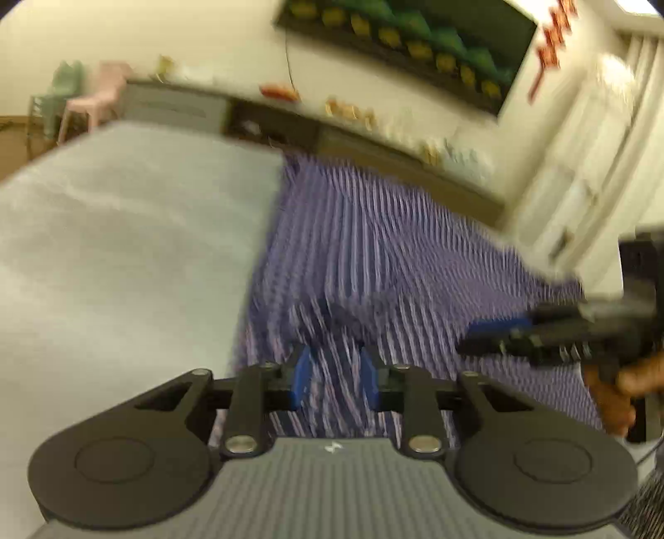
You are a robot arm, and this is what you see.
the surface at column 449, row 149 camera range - 162.0 cm.
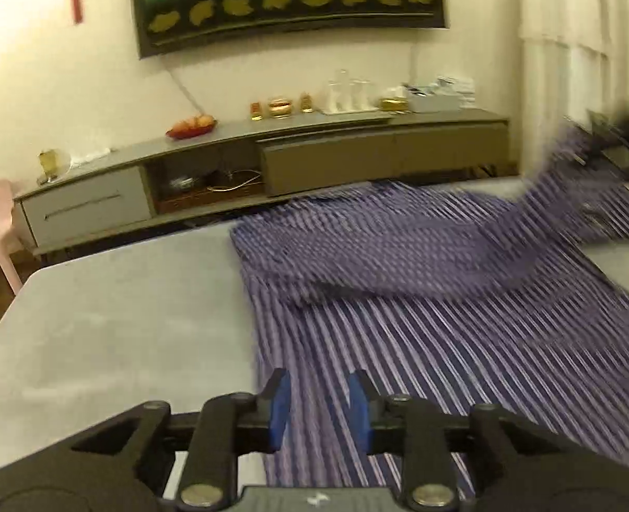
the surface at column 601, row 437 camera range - 19.7 cm.
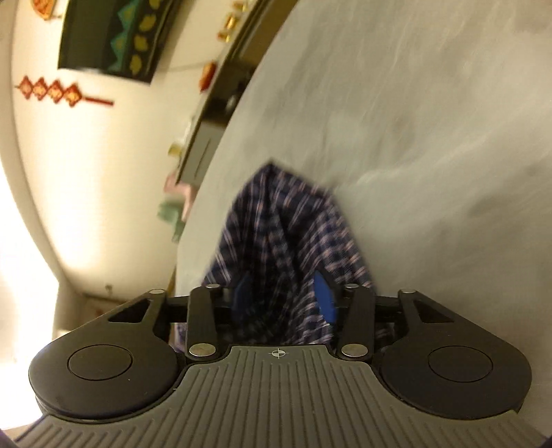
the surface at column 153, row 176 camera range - 218.2 cm.
